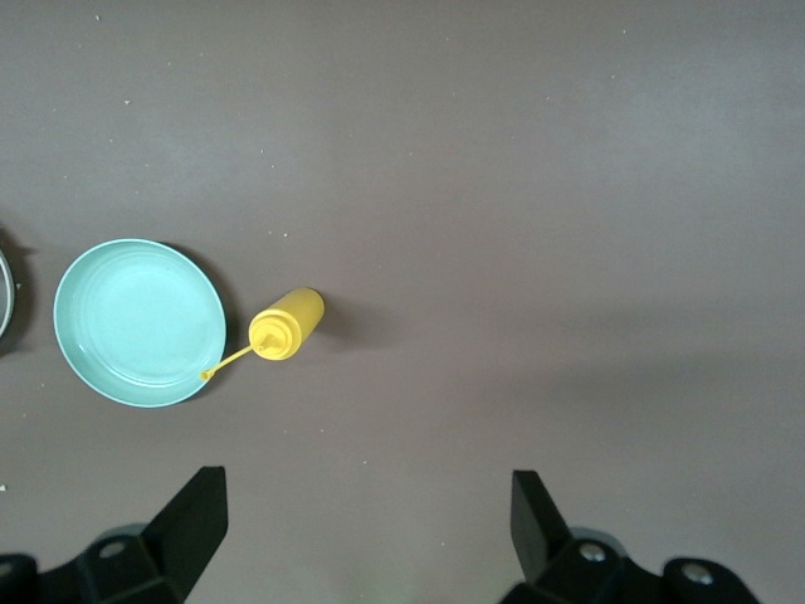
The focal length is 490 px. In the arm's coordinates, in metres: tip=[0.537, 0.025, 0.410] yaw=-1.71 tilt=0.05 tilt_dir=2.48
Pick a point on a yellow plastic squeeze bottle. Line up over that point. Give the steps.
Yellow plastic squeeze bottle: at (283, 326)
Where the gripper would land: (400, 300)
Error right in the image ≈ -0.098 m
Error up in the image ≈ 0.001 m
Image right, in the arm's axes = (cos(yaw), sin(yaw)) = (cos(-1.71), sin(-1.71)) = (-0.139, -0.990)
Image up, in the arm's axes = (-sin(yaw), cos(yaw)) = (0.990, -0.139)
Move = error right × image right + error up × image up = -0.098 × (-0.139, -0.990) + 0.001 × (0.990, -0.139) = (0.015, 0.097) m
Goal = tip + move = (0.537, 0.025) + (0.015, 0.097) = (0.552, 0.122) m
Length of the move = √(0.015² + 0.097²) = 0.098 m
Lined up to begin with (within 0.02 m)? 0.098 ≥ 0.02, so no
